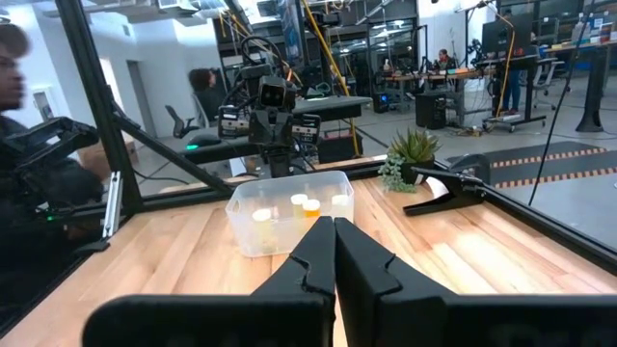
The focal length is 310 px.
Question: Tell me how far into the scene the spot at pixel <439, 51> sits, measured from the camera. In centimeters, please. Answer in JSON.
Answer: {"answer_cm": 480.8}

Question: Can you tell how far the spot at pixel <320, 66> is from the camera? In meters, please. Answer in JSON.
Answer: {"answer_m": 1.541}

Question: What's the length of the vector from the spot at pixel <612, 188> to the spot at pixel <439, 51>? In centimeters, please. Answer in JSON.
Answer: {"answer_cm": 317.2}

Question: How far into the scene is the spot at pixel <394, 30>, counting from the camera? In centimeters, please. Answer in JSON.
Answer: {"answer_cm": 491.3}

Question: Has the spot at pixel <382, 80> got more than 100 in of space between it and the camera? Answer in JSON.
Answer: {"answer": true}

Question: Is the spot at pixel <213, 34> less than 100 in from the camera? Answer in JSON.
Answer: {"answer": false}

